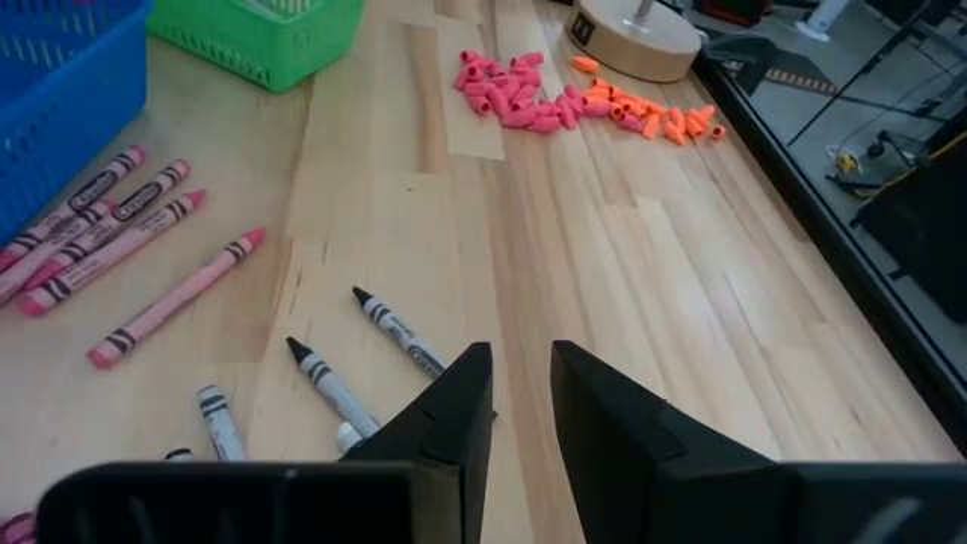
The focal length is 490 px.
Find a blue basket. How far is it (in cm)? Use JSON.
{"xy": [98, 59], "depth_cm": 22.2}
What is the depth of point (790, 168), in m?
0.41
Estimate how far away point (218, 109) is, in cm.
29.9
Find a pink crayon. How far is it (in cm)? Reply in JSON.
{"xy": [68, 281], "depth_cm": 20.2}
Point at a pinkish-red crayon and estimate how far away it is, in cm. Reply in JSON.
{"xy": [176, 171], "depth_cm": 25.4}
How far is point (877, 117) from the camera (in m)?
2.81
